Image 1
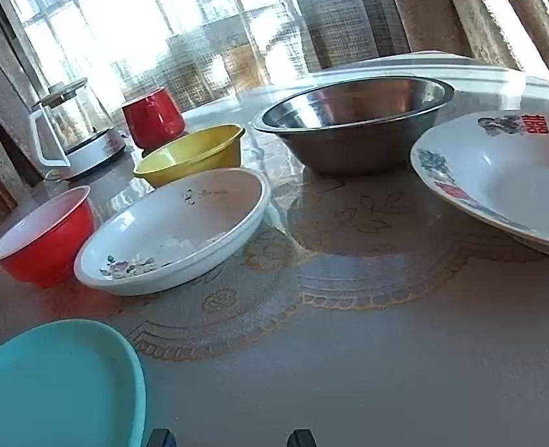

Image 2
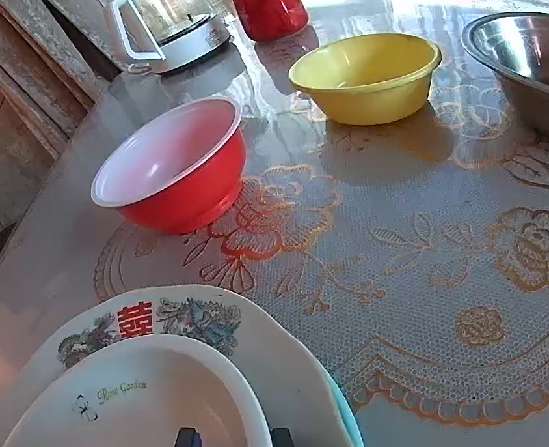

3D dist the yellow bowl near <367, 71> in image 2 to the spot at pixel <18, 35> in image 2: 99.9 cm
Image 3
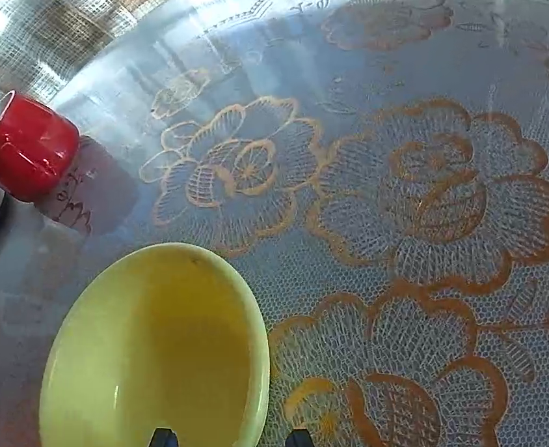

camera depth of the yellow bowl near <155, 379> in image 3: 16.1 cm
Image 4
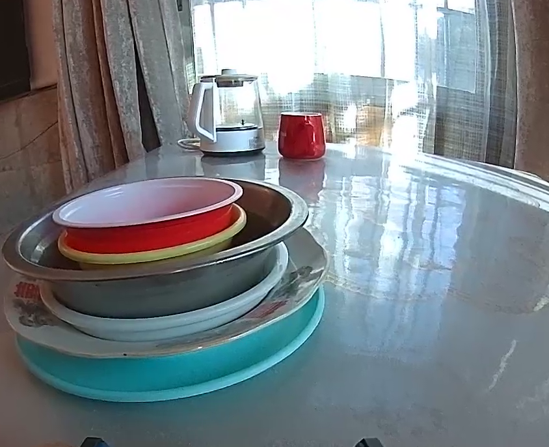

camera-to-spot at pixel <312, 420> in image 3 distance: 13.0 cm
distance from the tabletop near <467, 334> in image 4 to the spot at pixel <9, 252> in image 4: 27.6 cm
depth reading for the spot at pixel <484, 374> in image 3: 11.5 cm
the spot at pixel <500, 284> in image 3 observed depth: 12.8 cm
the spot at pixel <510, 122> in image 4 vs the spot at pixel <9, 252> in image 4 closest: The spot at pixel <9, 252> in image 4
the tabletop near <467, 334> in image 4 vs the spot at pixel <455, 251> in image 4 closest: The tabletop near <467, 334> in image 4
